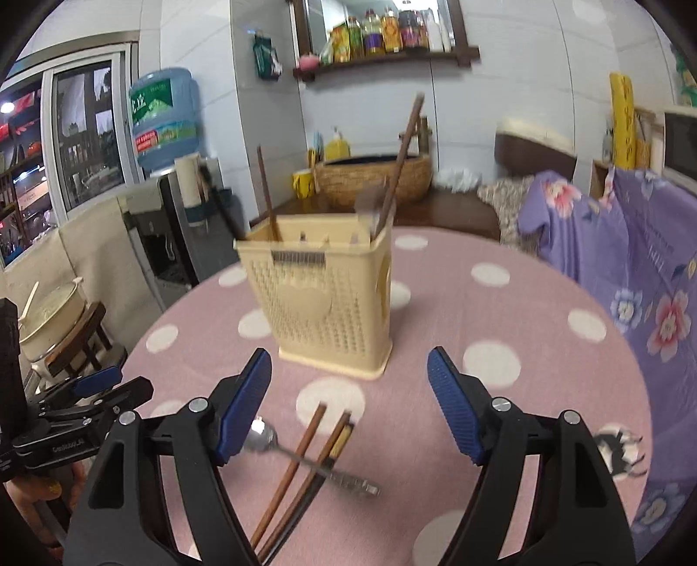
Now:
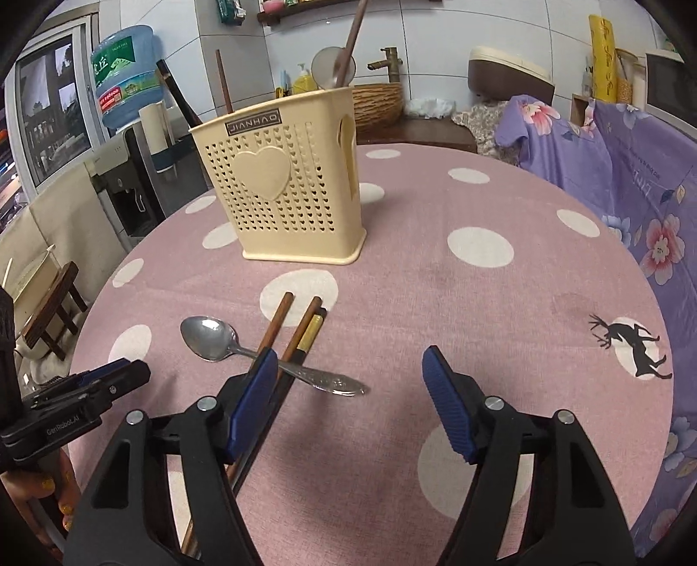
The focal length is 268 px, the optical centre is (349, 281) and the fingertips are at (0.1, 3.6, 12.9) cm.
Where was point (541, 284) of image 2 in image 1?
[540, 401]
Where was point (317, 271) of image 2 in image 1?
[347, 384]
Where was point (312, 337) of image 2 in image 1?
[341, 447]
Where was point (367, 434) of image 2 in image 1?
[378, 527]
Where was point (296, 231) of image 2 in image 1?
[331, 347]
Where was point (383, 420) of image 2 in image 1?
[393, 516]
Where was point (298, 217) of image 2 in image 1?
[334, 337]
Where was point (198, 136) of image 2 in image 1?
[243, 254]
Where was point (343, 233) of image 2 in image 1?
[373, 356]
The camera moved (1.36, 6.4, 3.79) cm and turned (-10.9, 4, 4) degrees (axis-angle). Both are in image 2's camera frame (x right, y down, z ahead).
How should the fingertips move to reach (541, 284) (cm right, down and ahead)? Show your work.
Match in image 1: (540, 401)
Lens distortion: too large to triangulate
Depth ≈ 19.5 cm
Right of the camera ≈ 17.2 cm
Down from the camera ≈ 0.3 cm
Offset = (right, down, depth) − fingertips = (17.2, 0.3, 19.5) − (0.1, 3.6, 12.9) = (17.1, -3.3, 6.6) cm
Is that point where the fingertips would close? no
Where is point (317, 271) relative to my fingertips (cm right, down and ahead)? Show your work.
Match in image 1: (347, 384)
Lens distortion: too large to triangulate
Depth ≈ 24.9 cm
Right of the camera = (x − centre x) × depth ÷ focal length = (317 − 349) × 24.9 ÷ 268 = -3.0 cm
Down from the camera = (y − centre y) × depth ÷ focal length = (271 − 281) × 24.9 ÷ 268 = -0.9 cm
Offset = (right, down, depth) − fingertips = (-3.0, -0.9, 24.9) − (0.1, 3.6, 12.9) = (-3.1, -4.5, 12.0) cm
Is that point where the fingertips would close? no
